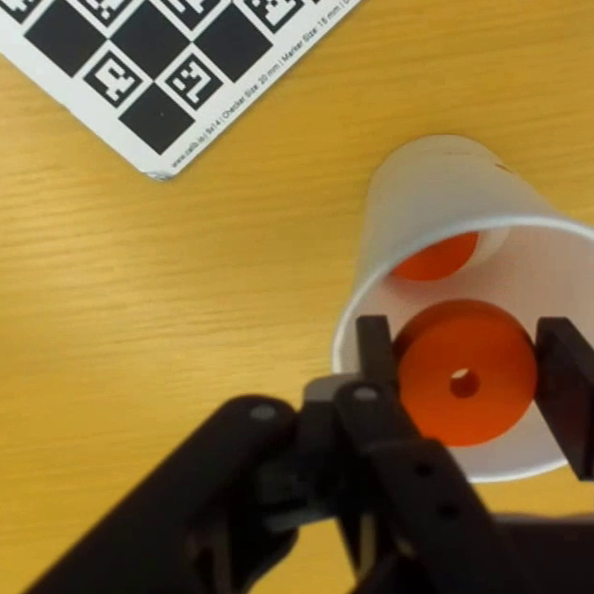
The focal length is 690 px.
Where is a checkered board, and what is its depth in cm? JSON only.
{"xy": [155, 19], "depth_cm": 23.5}
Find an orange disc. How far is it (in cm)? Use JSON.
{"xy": [465, 351], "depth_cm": 16.2}
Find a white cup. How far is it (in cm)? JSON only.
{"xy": [549, 269], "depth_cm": 24.2}
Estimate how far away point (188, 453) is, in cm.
10.8
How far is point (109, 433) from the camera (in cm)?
33.4
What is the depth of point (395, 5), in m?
0.24
